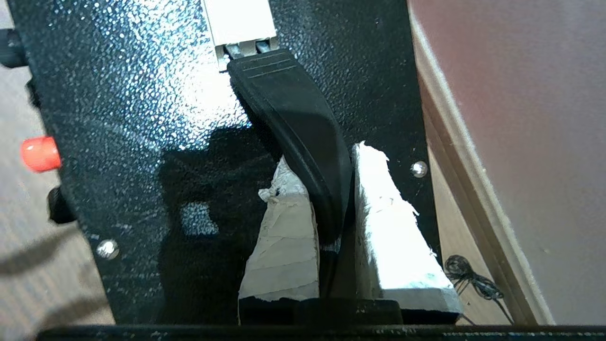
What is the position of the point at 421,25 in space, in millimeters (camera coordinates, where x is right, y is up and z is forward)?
(149, 183, 385)

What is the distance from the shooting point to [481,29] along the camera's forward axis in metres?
0.314

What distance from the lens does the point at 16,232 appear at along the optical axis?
40.1 centimetres

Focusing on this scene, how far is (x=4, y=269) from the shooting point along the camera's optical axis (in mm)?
398

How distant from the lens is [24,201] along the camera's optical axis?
0.404 m

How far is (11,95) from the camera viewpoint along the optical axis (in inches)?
15.90

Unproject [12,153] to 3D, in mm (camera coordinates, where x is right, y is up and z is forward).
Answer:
(-394, 21, 403)

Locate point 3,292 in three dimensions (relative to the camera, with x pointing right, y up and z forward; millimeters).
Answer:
(-401, -164, 398)

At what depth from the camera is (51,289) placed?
40.7 cm

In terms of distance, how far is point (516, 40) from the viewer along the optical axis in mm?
285

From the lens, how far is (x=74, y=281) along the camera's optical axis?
0.412m

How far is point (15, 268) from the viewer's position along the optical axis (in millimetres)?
401
